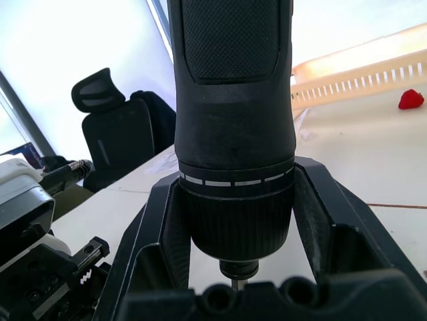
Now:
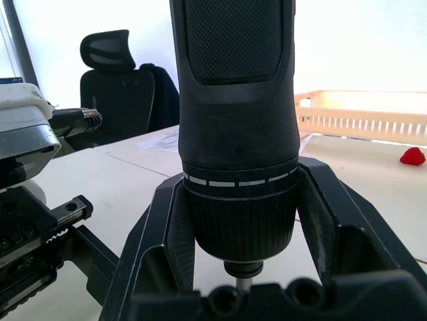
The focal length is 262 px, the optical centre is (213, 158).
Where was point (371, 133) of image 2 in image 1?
[364, 89]
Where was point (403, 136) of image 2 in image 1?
[396, 82]
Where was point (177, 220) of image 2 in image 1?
on the gripper
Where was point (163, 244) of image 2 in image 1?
on the gripper
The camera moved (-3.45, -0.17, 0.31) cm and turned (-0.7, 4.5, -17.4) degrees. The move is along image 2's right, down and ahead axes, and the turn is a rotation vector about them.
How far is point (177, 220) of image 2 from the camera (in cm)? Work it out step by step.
Same point in image 1: it moves with the camera, so can't triangulate
Estimated depth ≈ 7.2 cm
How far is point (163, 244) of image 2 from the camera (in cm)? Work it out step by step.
Same point in image 1: it moves with the camera, so can't triangulate
Estimated depth ≈ 6.1 cm
